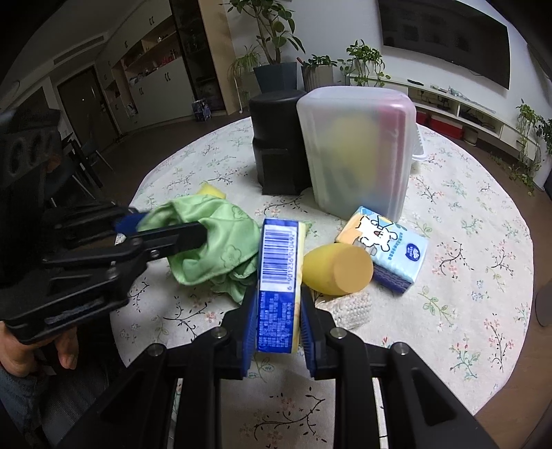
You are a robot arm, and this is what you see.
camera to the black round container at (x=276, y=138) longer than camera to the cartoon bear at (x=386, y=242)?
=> yes
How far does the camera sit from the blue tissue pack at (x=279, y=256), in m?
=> 0.11
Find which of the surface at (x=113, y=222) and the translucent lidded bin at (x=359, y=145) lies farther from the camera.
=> translucent lidded bin at (x=359, y=145)
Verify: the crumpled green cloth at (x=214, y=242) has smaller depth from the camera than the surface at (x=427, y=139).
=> yes
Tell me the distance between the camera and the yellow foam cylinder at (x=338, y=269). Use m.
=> 0.14
